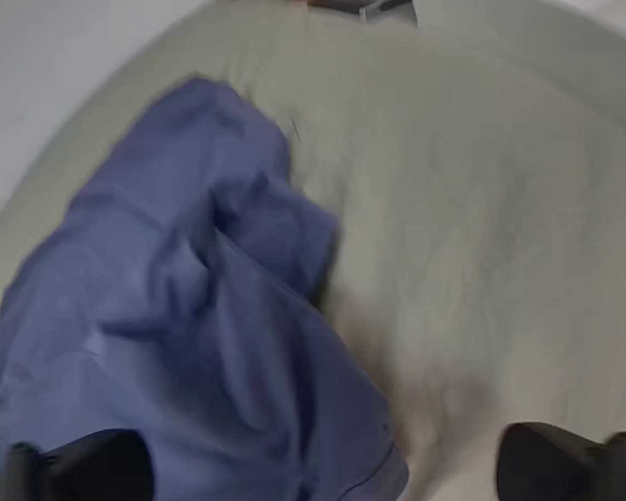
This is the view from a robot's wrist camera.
Need depth of point [518, 260] from the camera.
12.9 centimetres.
Does point [459, 285] sit beyond the 9 centimetres mark from the camera? Reply YES or NO.
YES.
Can you tell if point [378, 380] is more than 7.4 centimetres away from the camera? Reply YES or NO.
YES.
Which is the closer of the two, point [298, 74] or point [559, 304]?
Point [559, 304].
